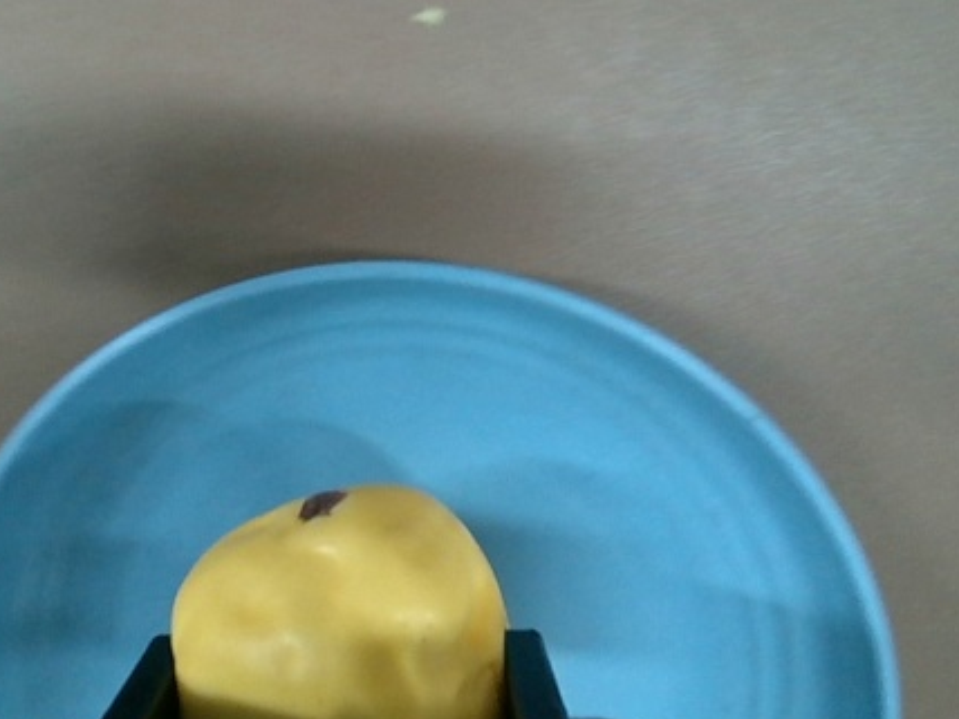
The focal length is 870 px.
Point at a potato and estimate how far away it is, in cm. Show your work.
Location: (337, 695)
Edge pixels: (180, 689), (500, 689)
Size in pixels = 500 − 180 = 320 px
True size ≈ 4.9 cm
Depth = focal length × true size ÷ size in pixels = 870 × 4.9 ÷ 320 = 13.3 cm
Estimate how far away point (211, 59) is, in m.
0.177
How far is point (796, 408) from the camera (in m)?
0.178
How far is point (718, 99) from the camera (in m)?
0.168
